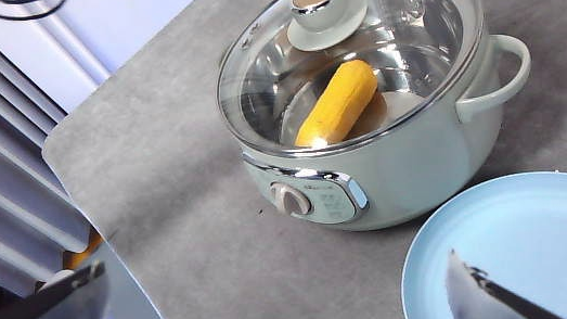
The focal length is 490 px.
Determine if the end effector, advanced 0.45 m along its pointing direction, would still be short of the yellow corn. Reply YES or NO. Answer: NO
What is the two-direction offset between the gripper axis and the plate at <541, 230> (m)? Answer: 0.208 m to the right, 0.107 m down
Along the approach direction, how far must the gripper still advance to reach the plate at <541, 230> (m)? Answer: About 0.236 m
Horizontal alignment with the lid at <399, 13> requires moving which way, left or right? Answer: Right
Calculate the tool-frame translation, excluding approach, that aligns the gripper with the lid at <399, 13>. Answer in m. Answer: 0.114 m to the right, 0.052 m up
